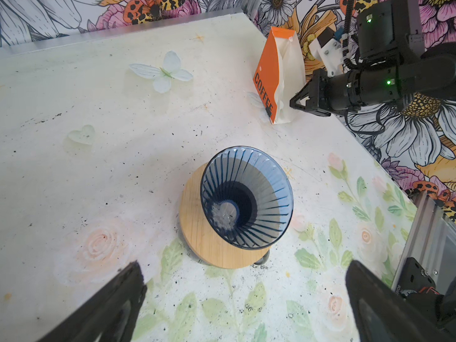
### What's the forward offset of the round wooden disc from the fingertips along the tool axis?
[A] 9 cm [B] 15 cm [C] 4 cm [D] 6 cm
[A] 9 cm

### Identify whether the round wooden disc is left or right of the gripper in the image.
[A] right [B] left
[B] left

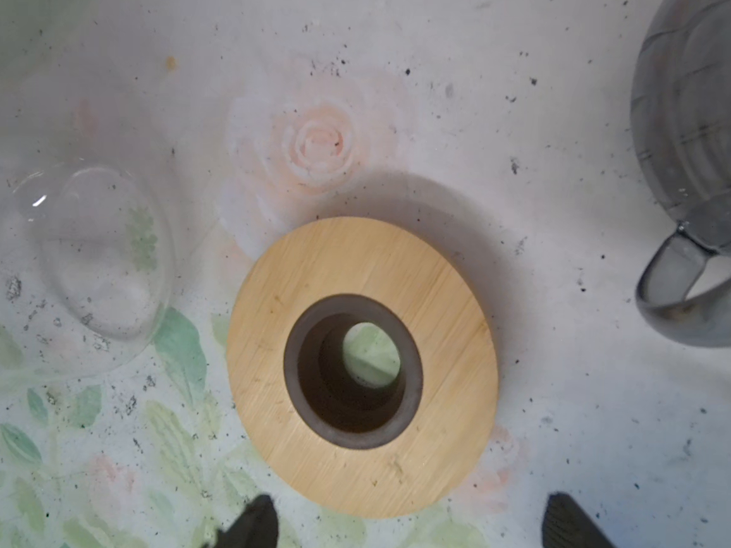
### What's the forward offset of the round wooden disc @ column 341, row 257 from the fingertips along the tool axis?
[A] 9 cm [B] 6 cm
[A] 9 cm

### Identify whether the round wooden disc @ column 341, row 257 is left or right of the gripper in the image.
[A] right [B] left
[B] left

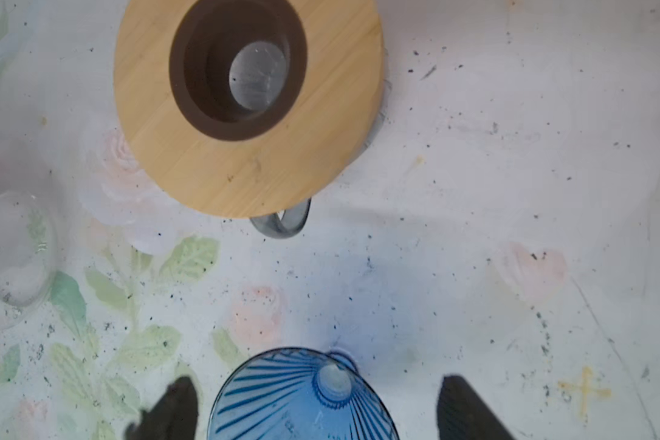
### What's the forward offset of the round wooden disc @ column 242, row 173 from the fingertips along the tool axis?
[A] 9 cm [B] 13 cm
[A] 9 cm

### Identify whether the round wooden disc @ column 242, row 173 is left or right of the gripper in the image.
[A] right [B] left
[B] left

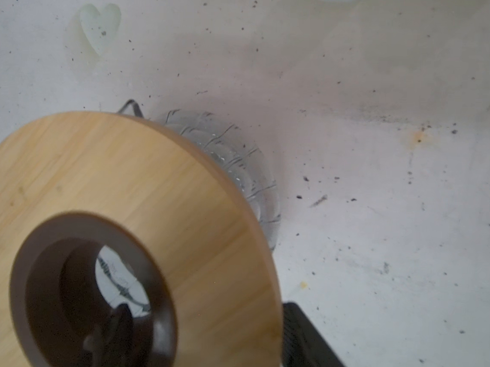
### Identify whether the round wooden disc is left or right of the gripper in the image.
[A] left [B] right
[A] left

